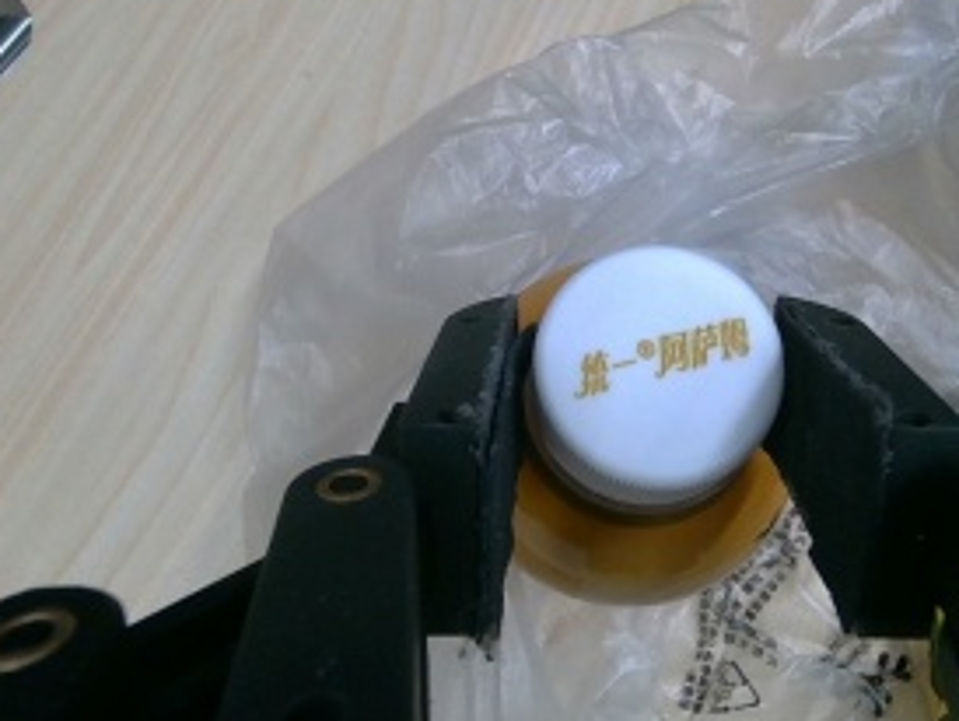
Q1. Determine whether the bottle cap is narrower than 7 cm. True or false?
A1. true

